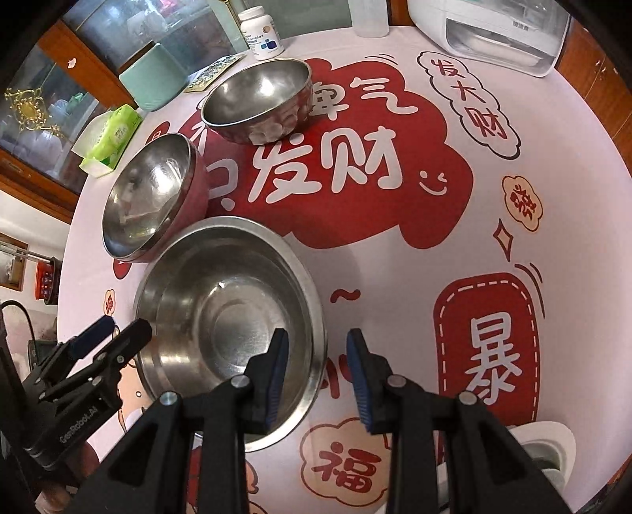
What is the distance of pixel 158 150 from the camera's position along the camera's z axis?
0.549ft

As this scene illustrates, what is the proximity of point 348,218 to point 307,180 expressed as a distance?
2.00 inches

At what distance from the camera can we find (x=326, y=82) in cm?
22.7

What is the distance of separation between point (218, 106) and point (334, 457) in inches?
12.94

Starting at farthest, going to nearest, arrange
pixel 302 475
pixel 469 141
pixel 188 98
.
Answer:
pixel 188 98 → pixel 469 141 → pixel 302 475

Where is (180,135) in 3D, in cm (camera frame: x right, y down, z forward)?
(-11.7, -11.7, 15.8)

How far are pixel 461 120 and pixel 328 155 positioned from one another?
0.151 metres

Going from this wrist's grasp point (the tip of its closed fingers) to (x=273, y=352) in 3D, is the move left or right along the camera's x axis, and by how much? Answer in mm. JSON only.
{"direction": "left", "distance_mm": 20}

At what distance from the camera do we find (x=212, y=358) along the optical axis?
0.169 meters

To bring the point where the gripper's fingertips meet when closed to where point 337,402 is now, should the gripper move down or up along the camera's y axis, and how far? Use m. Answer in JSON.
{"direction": "down", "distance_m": 0.056}

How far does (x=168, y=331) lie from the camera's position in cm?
16.4

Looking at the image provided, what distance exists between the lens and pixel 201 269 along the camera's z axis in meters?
0.170

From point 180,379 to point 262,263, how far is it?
11.4cm

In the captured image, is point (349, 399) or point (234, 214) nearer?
point (349, 399)

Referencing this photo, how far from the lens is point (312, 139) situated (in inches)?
8.14

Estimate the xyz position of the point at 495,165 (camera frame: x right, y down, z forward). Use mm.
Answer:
(168, -101, 164)

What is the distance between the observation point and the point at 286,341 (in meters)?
0.113

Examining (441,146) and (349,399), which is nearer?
(349,399)

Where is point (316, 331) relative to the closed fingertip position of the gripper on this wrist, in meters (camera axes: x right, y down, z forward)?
(-0.001, -0.007, -0.012)

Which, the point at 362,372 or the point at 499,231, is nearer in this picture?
the point at 362,372

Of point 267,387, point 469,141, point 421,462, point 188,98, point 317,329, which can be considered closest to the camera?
point 421,462

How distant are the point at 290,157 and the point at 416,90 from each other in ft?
0.556

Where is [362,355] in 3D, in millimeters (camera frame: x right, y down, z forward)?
(19, 34, 94)

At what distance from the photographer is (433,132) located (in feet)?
0.604

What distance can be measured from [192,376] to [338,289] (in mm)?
134

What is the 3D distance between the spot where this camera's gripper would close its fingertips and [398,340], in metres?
0.061

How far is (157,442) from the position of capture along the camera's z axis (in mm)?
44
